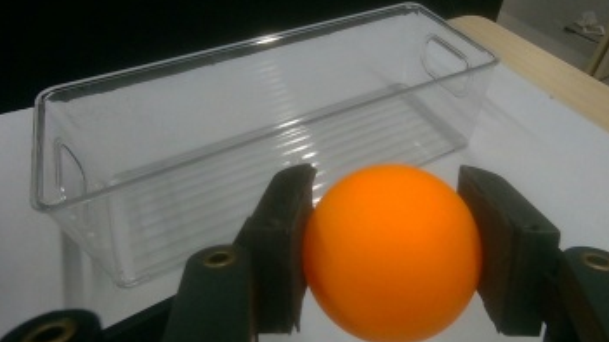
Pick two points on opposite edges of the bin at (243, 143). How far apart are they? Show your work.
Actual size ≈ 24.9 cm
Edge pixels: (31, 200), (485, 92)
Apparent size = sqrt((485 - 31)^2 + (200 - 92)^2) = 467 px
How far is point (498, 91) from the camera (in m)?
0.34
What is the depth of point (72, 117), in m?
0.22
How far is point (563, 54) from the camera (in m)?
1.69
